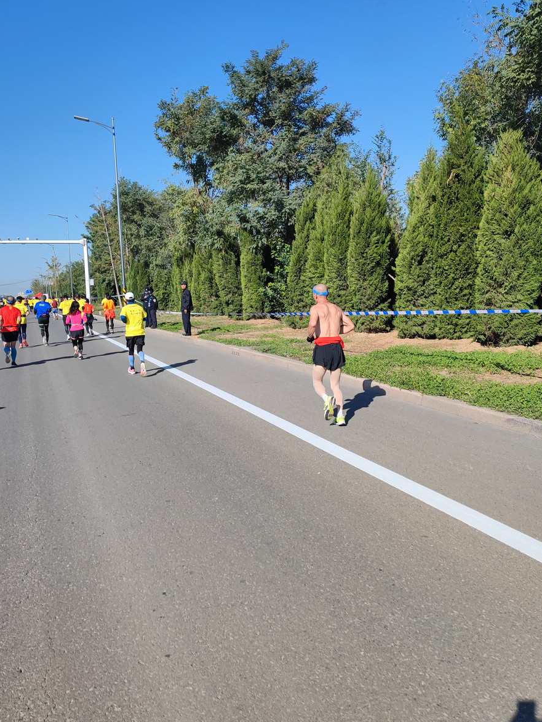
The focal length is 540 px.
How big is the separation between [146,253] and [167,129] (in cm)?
1682

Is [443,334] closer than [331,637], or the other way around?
[331,637]

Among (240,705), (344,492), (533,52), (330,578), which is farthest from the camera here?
(533,52)

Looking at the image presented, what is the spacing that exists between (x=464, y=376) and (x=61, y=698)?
842 cm

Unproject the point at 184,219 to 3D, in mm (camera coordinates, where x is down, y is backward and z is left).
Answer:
(-9031, -34109, 5504)

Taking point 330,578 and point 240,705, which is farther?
point 330,578

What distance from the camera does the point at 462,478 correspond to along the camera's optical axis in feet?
16.6

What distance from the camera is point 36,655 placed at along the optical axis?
281cm

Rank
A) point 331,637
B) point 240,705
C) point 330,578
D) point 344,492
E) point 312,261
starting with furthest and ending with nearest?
point 312,261, point 344,492, point 330,578, point 331,637, point 240,705

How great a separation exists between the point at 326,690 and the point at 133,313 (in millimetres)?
10862

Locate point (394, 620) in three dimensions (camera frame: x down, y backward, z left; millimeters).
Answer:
(1410, -2956, -669)

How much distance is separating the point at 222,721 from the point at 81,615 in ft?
3.96

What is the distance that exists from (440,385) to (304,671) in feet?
22.1

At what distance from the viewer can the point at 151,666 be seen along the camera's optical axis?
2682 millimetres

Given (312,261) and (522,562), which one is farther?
(312,261)

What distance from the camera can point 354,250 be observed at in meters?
17.7

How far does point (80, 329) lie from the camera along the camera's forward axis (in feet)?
55.1

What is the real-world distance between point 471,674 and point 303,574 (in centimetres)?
120

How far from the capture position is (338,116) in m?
29.2

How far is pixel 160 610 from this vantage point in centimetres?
315

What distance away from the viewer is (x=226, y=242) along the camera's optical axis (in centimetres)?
2905

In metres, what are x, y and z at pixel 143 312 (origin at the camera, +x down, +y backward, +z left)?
(-1.16, -12.67, 3.01)

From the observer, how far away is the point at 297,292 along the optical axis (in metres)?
23.1
